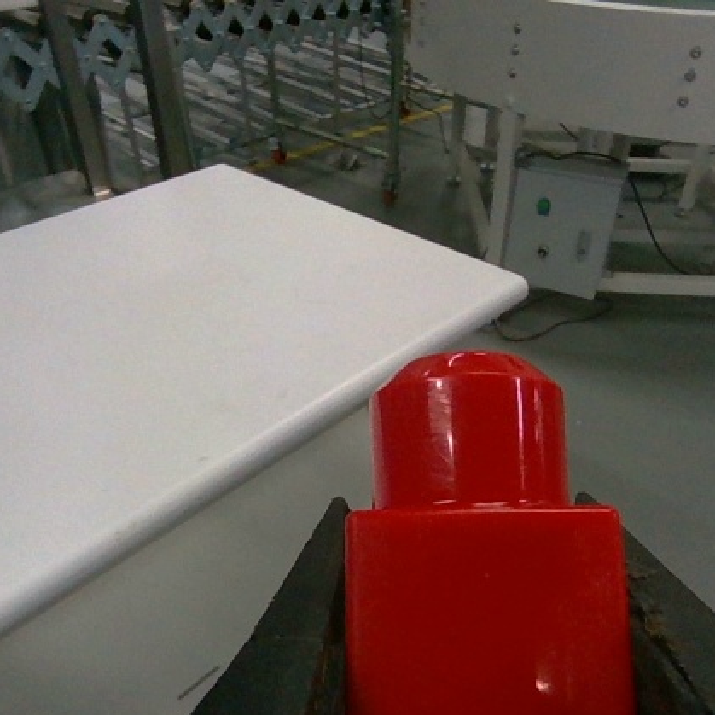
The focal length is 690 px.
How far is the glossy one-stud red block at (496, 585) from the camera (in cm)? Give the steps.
Actual span: about 3.1 cm
Edges: (345, 585), (627, 585)
Span in the image = 627 - 345 = 282 px
Distance = focal length * actual span / span in the image = 690 * 3.1 / 282 = 7.6 cm
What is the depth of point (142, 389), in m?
0.526
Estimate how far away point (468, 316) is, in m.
0.607
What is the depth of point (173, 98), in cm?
118.5
